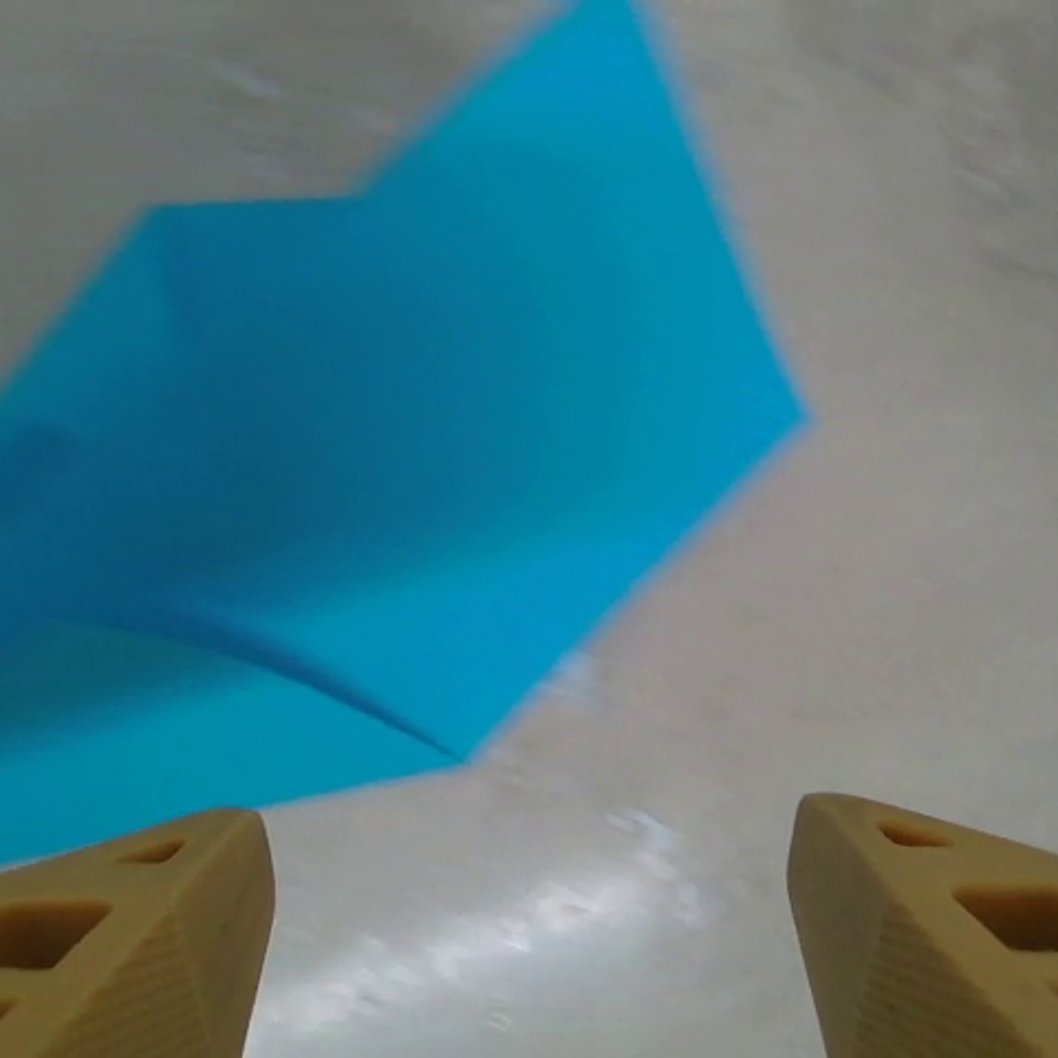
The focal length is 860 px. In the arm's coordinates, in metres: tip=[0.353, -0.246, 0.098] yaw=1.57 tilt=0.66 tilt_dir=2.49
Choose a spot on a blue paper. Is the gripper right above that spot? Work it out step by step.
Blue paper: pixel (393, 486)
Spot straight below the gripper: (346, 721)
Error right in the picture ≈ 0.008 m
Error up in the picture ≈ 0.045 m
Picture right, in the arm's axes = (cos(yaw), sin(yaw)) = (cos(1.57), sin(1.57)) = (0.001, 1.000)
Picture up, in the arm's axes = (-sin(yaw), cos(yaw)) = (-1.000, 0.001)
Move = error right × picture right + error up × picture up = 0.008 × (0.001, 1.000) + 0.045 × (-1.000, 0.001) = (-0.045, 0.008) m
Target = tip + move = (0.353, -0.246) + (-0.045, 0.008) = (0.308, -0.238) m
Distance to move = √((-0.045)² + 0.008²) = 0.046 m
Lined up (within 0.02 m)? 0.046 ≥ 0.02, so no
